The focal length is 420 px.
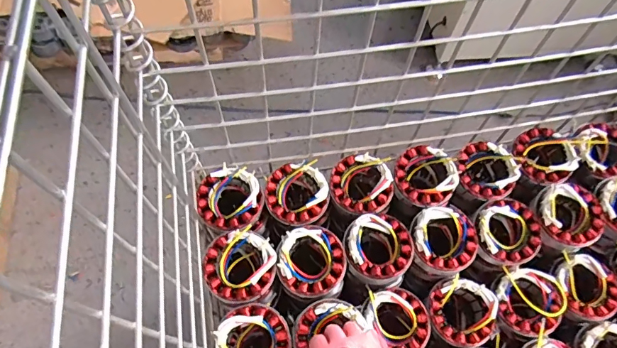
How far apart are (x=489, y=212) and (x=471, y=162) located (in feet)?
0.28

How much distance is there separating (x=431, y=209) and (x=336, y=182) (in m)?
0.13

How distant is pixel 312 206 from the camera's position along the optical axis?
560 mm

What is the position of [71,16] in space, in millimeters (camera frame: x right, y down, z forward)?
(-135, -89, 240)

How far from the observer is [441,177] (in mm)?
614

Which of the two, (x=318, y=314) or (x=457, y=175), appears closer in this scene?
(x=318, y=314)

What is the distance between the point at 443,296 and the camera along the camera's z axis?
560mm

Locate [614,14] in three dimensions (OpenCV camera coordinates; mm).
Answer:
(315, -164, 439)

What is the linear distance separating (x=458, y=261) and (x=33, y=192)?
0.95m

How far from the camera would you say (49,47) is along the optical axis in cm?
101.4

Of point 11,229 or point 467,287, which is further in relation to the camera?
point 11,229

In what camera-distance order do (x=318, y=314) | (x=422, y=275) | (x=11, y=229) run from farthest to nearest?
1. (x=11, y=229)
2. (x=422, y=275)
3. (x=318, y=314)

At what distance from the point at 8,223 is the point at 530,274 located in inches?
41.88

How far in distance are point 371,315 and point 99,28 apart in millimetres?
889

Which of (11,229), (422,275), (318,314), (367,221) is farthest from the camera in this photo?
(11,229)

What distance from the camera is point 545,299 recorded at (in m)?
0.56

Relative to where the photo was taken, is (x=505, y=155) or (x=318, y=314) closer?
(x=318, y=314)

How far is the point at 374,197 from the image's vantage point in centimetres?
56.8

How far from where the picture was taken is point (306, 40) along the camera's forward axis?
130.3cm

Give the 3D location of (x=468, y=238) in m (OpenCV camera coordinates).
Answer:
(0.209, 0.084, 0.558)

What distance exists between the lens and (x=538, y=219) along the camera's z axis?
1.886ft

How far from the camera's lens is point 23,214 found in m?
0.99

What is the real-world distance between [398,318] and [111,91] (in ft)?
1.52
